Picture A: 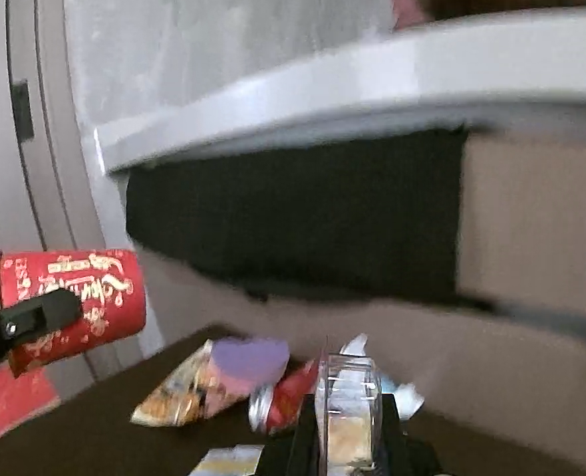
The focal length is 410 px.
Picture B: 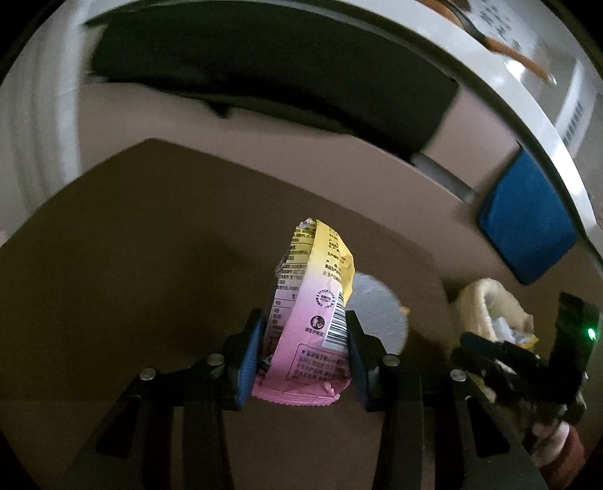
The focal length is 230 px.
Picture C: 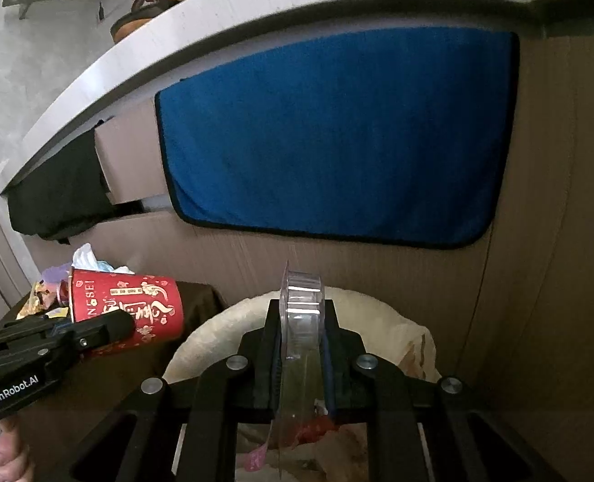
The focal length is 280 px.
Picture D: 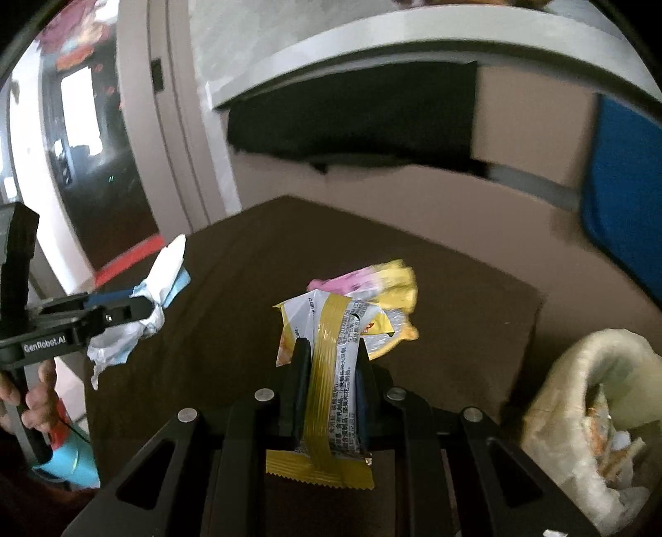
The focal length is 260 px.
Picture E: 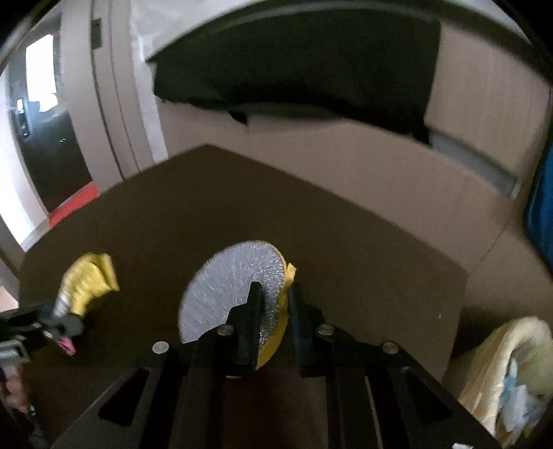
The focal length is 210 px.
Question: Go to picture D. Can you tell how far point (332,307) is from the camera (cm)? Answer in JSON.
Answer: {"estimate_cm": 12.3}

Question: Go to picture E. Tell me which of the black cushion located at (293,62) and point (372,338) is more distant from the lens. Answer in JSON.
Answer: {"estimate": "black cushion located at (293,62)"}

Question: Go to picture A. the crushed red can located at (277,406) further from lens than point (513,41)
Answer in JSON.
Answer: {"estimate": true}

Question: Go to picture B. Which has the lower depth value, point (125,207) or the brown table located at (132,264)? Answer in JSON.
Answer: {"estimate": "brown table located at (132,264)"}

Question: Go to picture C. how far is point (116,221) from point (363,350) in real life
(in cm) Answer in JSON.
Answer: {"estimate_cm": 46.0}

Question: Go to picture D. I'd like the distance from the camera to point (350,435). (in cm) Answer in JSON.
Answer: {"estimate_cm": 8.2}

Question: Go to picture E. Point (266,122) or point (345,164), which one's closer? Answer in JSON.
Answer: {"estimate": "point (345,164)"}

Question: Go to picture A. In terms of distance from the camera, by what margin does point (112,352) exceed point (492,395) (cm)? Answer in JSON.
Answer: {"estimate_cm": 61.6}

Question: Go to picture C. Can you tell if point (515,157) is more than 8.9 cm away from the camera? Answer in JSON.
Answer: {"estimate": true}

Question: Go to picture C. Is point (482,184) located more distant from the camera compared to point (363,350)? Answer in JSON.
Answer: {"estimate": true}

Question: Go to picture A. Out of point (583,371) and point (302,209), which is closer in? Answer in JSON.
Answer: {"estimate": "point (583,371)"}

